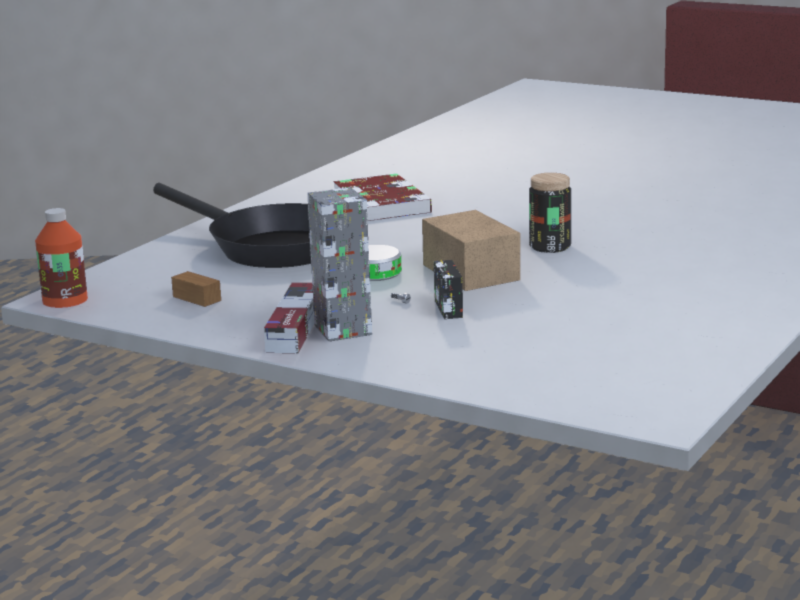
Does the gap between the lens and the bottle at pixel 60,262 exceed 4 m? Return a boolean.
False

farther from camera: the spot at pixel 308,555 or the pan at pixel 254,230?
Between the spot at pixel 308,555 and the pan at pixel 254,230, the greater distance from the camera belongs to the spot at pixel 308,555.

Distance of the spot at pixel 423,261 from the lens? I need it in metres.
From where the picture was taken, the spot at pixel 423,261 is about 2.53 m away.

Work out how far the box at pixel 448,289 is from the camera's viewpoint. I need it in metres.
Seen from the camera, the box at pixel 448,289 lies at a depth of 2.28 m.

